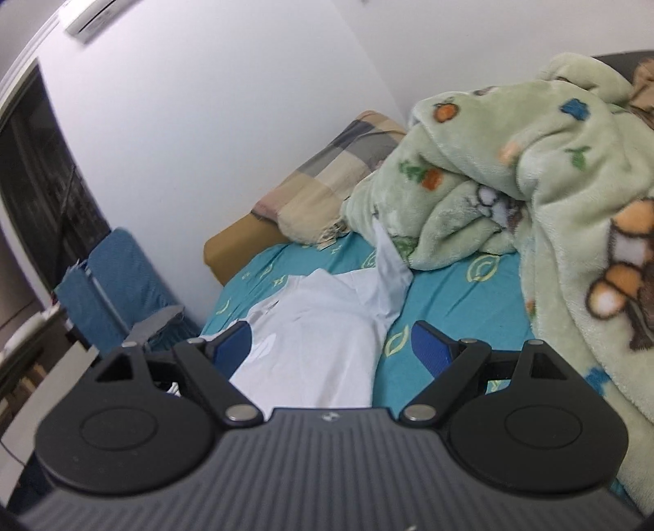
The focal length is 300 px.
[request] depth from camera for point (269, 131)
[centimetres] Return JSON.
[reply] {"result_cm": 126.8}
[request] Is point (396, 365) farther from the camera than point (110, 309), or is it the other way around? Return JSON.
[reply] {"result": "point (110, 309)"}
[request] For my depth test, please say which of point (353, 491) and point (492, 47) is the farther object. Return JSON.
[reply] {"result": "point (492, 47)"}
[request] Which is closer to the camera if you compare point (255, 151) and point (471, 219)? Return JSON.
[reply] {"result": "point (471, 219)"}
